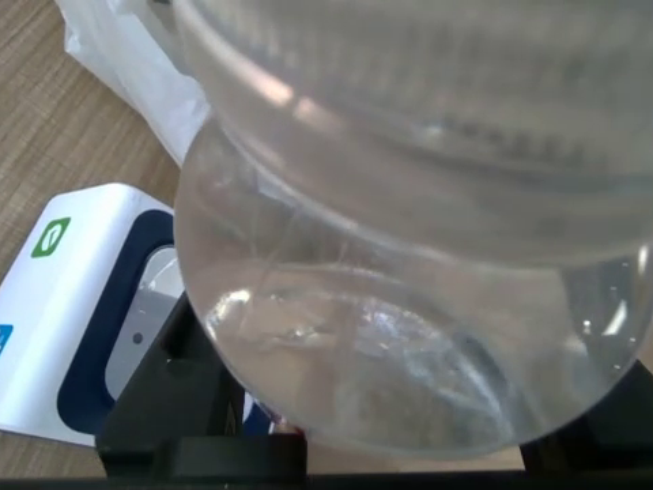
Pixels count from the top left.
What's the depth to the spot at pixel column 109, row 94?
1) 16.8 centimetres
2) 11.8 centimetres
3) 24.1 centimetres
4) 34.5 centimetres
3

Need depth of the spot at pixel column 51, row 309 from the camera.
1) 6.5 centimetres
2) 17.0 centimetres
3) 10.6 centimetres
2

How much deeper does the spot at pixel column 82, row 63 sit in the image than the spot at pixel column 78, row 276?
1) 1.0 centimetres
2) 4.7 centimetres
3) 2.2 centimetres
2

